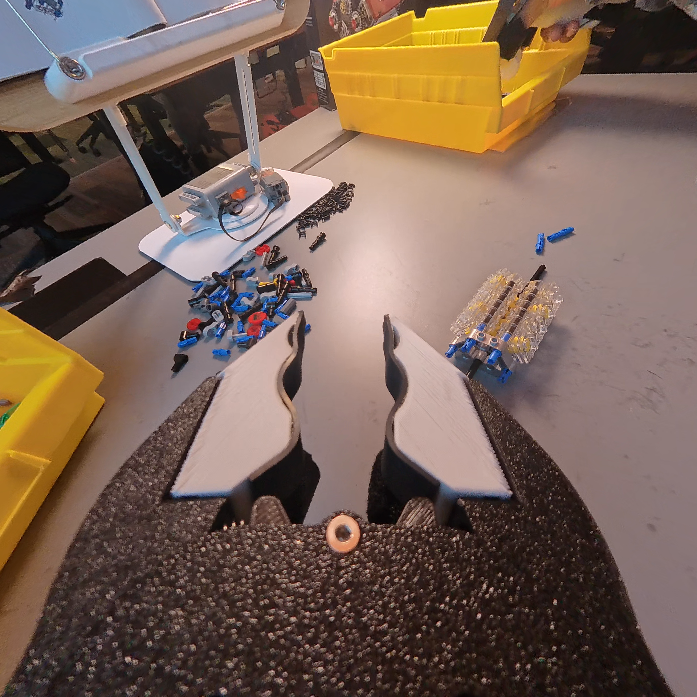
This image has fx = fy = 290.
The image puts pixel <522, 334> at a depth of 179 millimetres.
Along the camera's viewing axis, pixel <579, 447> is 161 millimetres out.
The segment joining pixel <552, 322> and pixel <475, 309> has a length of 62 millimetres.
